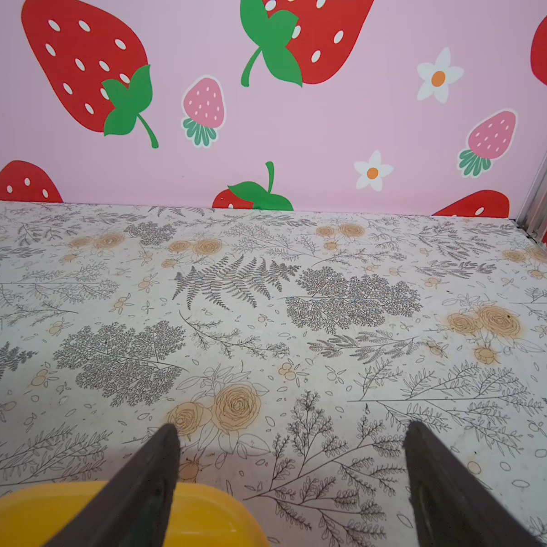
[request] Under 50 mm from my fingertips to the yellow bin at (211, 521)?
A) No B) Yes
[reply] A) No
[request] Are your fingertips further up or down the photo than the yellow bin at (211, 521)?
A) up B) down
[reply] A) up
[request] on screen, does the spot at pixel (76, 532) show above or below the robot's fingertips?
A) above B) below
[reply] B) below
